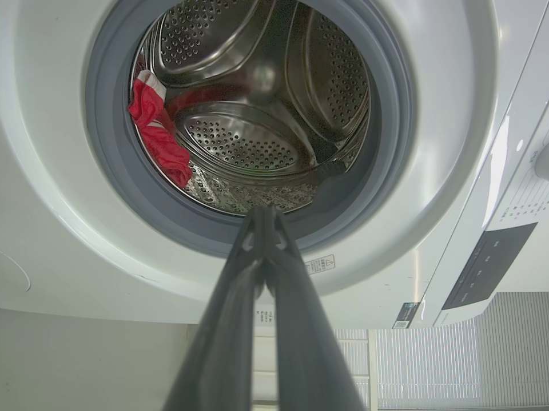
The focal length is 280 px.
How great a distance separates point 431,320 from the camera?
0.45m

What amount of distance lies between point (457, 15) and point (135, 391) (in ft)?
4.27

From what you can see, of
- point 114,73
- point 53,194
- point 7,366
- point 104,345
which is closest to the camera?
point 114,73

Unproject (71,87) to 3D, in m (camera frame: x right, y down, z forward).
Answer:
(-0.208, -0.121, 0.277)

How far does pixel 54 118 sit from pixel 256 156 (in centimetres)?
49.4

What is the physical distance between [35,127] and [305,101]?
0.51 m

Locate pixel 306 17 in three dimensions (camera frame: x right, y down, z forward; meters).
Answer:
(0.062, -0.369, 0.540)

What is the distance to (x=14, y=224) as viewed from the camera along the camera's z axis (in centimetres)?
35.3

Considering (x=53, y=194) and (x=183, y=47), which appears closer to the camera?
(x=53, y=194)

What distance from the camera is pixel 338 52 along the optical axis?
0.58m

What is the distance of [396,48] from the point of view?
9.92 inches

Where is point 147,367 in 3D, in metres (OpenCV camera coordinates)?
(-0.495, 0.633, 1.090)

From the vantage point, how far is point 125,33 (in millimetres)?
250

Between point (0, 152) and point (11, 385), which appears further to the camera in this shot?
point (11, 385)

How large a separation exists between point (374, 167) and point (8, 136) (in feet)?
1.31

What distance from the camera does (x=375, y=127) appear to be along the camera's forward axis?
296mm

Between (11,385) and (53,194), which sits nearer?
(53,194)

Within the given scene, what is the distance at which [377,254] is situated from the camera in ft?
1.26

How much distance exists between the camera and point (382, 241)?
1.223ft

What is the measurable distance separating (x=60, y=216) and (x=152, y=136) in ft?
0.54

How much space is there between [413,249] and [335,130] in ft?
1.31

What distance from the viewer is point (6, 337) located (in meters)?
0.51

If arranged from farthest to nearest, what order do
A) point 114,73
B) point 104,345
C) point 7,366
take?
1. point 104,345
2. point 7,366
3. point 114,73
